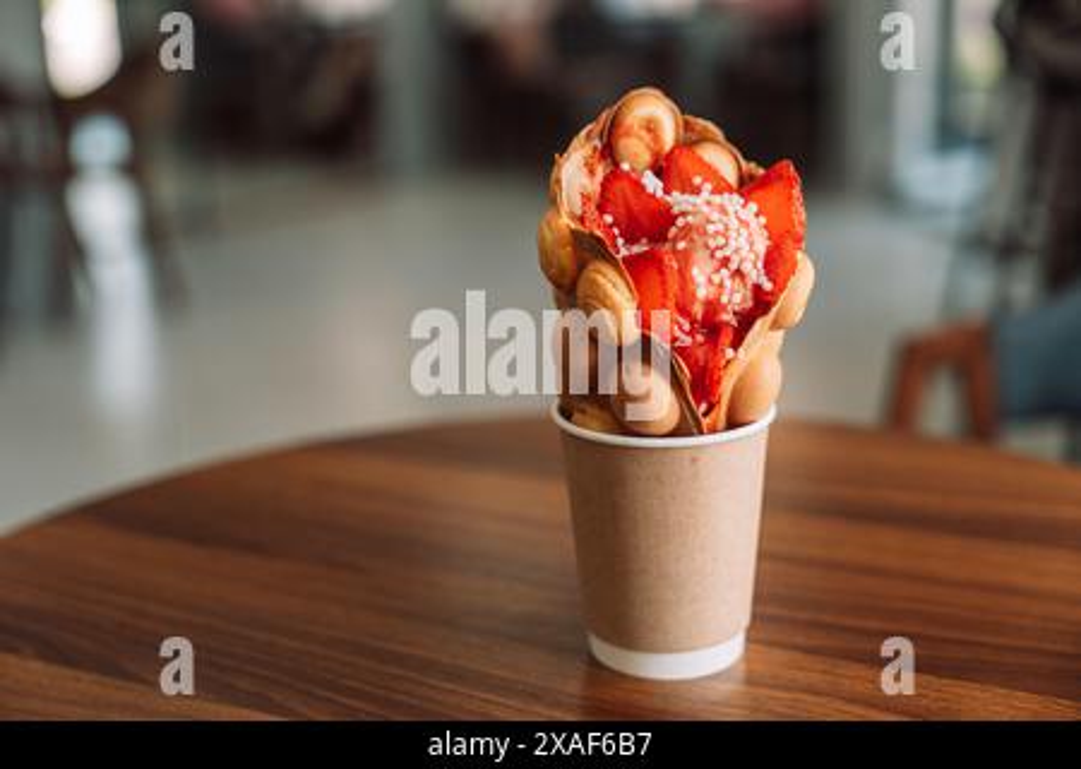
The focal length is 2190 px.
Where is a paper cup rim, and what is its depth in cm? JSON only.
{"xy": [666, 438], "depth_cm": 82.6}
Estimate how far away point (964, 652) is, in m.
0.88
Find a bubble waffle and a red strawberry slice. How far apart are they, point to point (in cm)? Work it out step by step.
Bubble waffle: pixel (676, 263), depth ≈ 81.4 cm
Red strawberry slice: pixel (779, 222), depth ≈ 82.4 cm
Offset across the image ≈ 4.3 cm
Depth offset = 82.4 − 81.4 = 1.0 cm
Total distance = √(offset across the image² + depth offset²) = √(4.3² + 1.0²) = 4.4 cm
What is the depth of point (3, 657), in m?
0.89
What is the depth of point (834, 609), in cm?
92.7
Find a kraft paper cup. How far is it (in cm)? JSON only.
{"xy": [666, 544], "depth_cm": 84.5}
